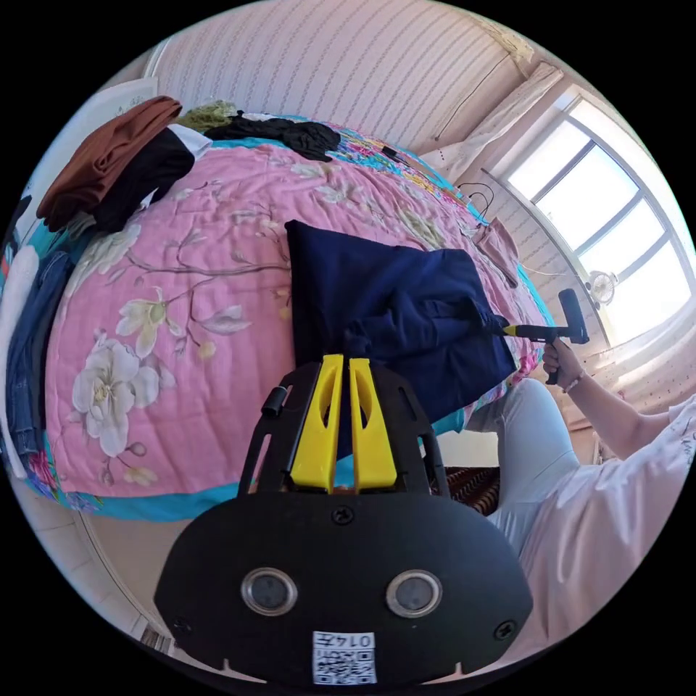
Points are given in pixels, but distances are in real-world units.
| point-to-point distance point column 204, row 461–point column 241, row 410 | 0.061 meters |
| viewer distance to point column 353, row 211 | 0.373 meters |
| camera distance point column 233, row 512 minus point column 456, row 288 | -0.289 meters |
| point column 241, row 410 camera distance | 0.165 meters |
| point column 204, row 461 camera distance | 0.140 meters |
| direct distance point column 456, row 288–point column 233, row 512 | 0.405 meters |
